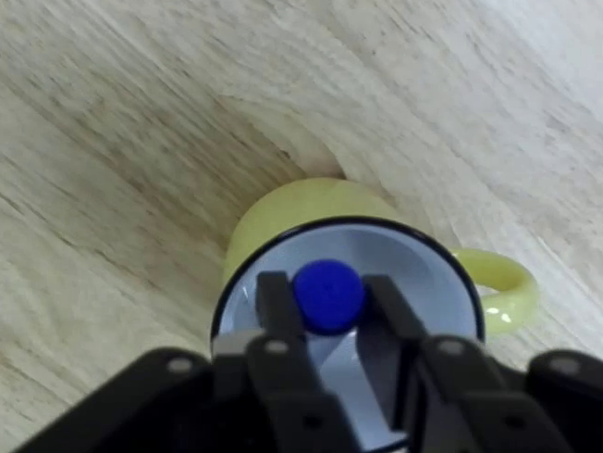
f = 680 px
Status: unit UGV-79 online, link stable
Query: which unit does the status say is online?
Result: The unit online is UGV-79.
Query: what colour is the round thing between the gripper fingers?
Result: Dark blue
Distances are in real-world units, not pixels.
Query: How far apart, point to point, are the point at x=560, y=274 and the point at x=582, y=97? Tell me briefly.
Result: Approximately 82 millimeters.
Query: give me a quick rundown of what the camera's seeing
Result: A black gripper is holding a blue object with a round end over the opening of a yellow mug. The mug has a dark rim and a pale interior, and it sits on a light wood-grain surface.
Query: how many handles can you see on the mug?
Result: Just one
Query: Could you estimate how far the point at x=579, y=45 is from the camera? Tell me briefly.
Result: About 308 millimeters.
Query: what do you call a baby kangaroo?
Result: A joey
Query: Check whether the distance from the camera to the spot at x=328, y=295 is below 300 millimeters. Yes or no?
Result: Yes.
